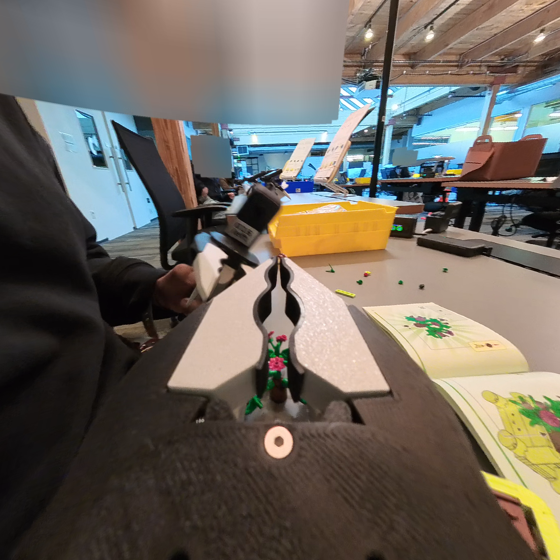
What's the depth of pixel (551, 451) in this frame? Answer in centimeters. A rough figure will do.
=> 14
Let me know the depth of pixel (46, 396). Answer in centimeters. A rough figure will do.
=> 17
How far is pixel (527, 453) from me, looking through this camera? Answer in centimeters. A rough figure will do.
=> 14
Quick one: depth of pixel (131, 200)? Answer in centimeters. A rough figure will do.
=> 463
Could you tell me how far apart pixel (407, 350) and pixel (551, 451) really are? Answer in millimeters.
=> 104
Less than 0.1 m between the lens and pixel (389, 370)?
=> yep
